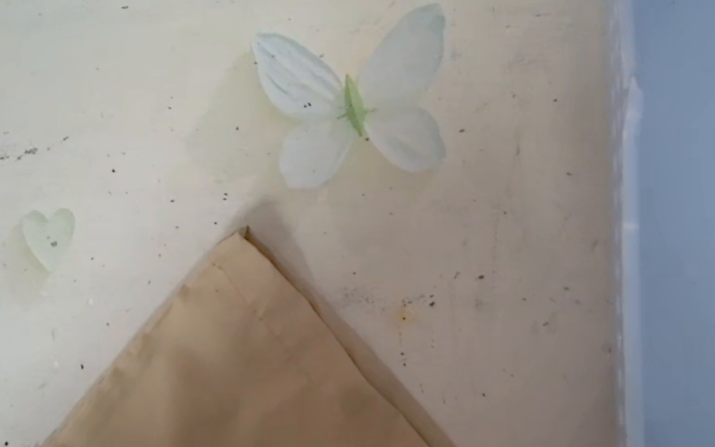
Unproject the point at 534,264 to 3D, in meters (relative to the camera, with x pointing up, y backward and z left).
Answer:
(-0.019, -0.298, -0.087)

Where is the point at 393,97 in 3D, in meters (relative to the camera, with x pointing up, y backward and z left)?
(0.060, -0.325, -0.020)

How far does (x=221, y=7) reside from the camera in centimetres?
35.5

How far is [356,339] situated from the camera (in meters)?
0.32

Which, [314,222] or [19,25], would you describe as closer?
[314,222]

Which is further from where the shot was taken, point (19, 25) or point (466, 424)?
point (19, 25)

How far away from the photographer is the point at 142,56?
365mm

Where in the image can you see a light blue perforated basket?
(636, 234)

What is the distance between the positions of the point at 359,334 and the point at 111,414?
0.14 m

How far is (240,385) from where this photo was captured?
1.070 feet

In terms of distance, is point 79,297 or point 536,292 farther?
point 79,297

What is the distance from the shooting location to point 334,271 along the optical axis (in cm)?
32.3

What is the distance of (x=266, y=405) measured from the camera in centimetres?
32.2

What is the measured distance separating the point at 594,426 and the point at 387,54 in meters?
0.20

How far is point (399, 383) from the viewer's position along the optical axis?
0.31 m

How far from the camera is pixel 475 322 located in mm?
302

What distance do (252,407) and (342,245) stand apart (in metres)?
0.09

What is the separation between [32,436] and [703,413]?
1.144 ft
